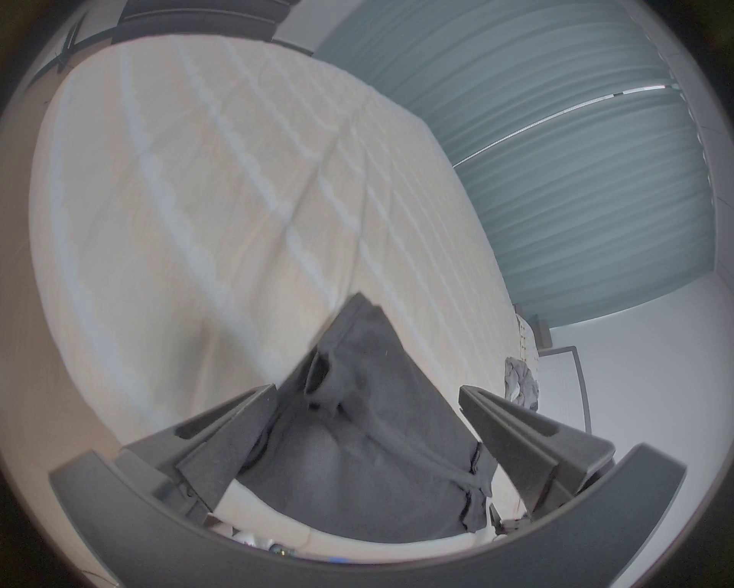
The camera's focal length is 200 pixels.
Between point (217, 143) and point (452, 429), the nearer to the camera turns out to be point (217, 143).
Between point (382, 472) and point (352, 144), the one closer to the camera is point (382, 472).
The Euclidean distance from point (452, 429) to point (382, 356) measures 20.0 cm.
Point (382, 356) lies at roughly 19.1 cm from the camera.
The z-distance from the camera to point (421, 348) is 25.5 cm.
